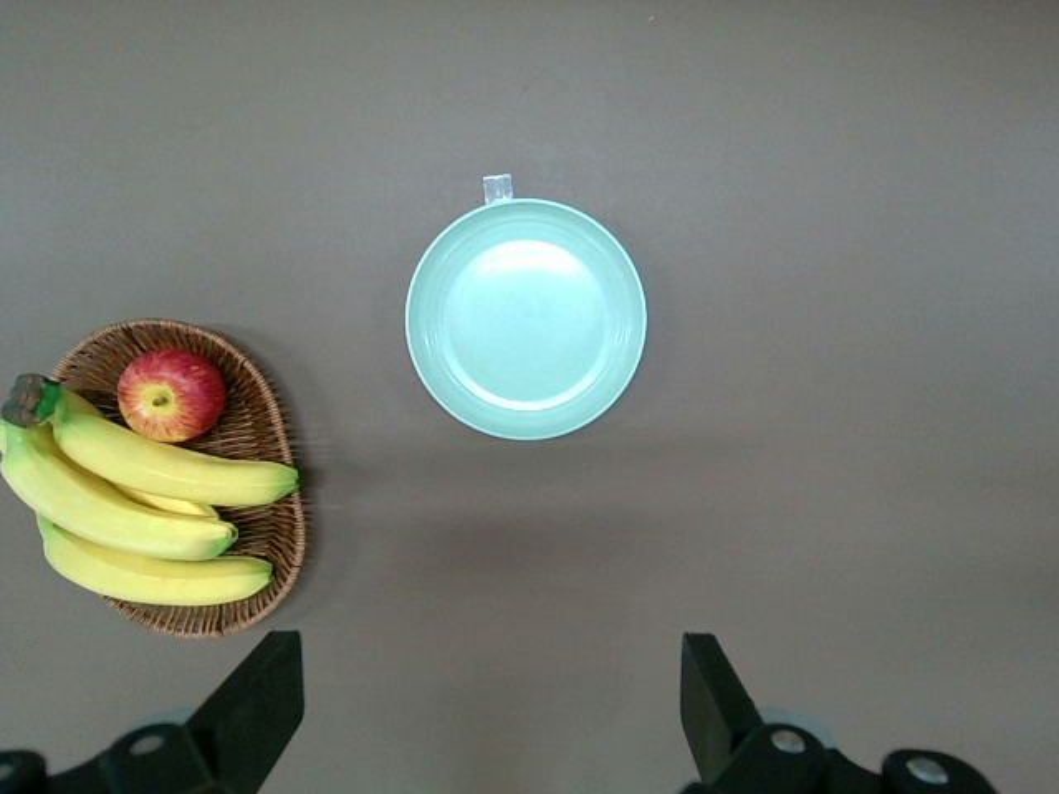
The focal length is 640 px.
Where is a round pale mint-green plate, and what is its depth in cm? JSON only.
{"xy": [527, 320], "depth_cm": 54.4}
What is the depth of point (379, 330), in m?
0.550
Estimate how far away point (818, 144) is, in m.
0.525
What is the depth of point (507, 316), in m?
0.544
